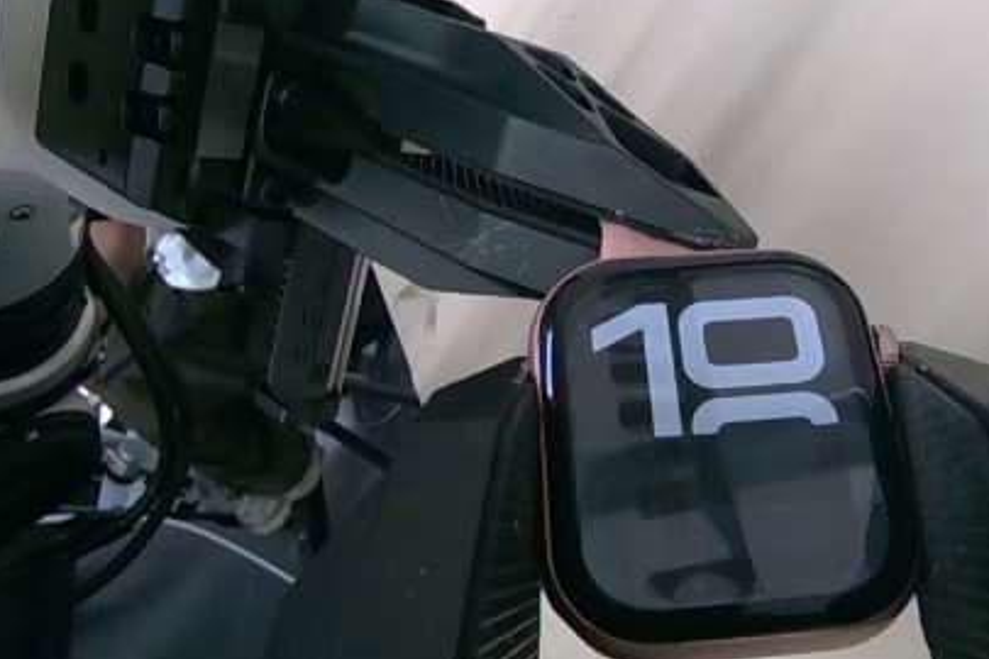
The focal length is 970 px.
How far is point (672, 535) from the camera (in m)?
0.086
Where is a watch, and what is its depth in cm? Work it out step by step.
Location: (724, 457)
Edge pixels: (701, 256), (740, 654)
Size in pixels = √((740 − 701)² + (654 − 256)²) = 400 px
Physical size ≈ 3.8 cm
Distance from the camera = focal length × physical size / size in pixels = 970 × 3.8 / 400 = 9.2 cm
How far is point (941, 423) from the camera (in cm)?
8.4
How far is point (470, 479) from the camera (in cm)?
7.5
